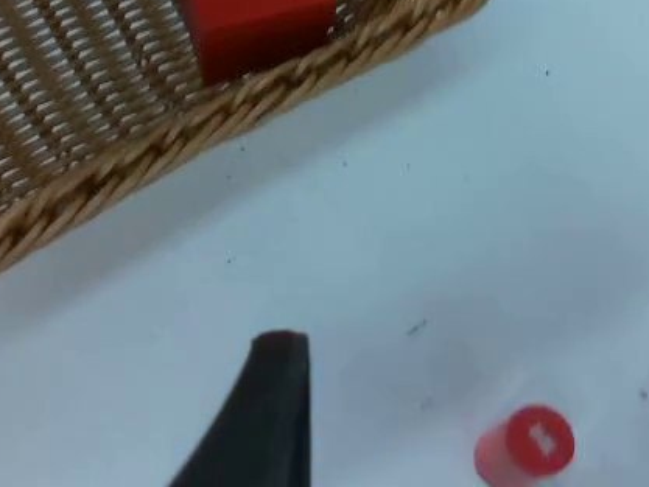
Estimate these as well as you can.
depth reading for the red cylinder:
15.3 in
